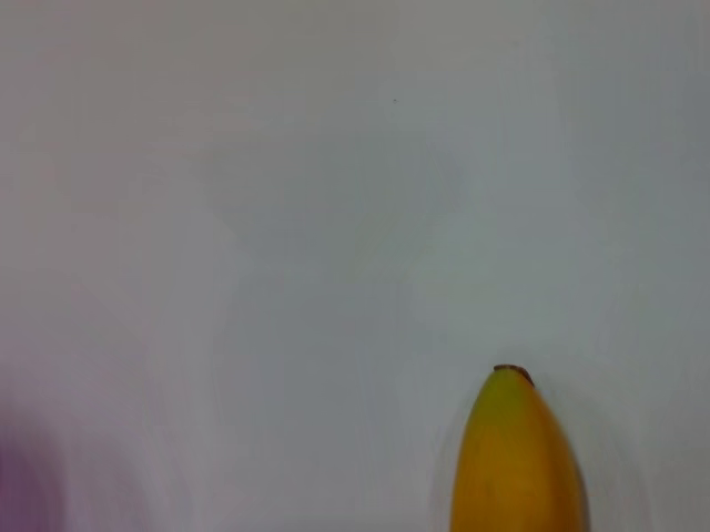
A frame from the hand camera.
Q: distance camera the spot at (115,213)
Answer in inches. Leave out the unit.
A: 13
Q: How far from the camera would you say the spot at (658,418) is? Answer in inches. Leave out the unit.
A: 8
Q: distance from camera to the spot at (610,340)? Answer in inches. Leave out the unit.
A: 9
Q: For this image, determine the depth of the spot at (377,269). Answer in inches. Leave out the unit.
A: 11
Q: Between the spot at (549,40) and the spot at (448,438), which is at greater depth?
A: spot at (549,40)
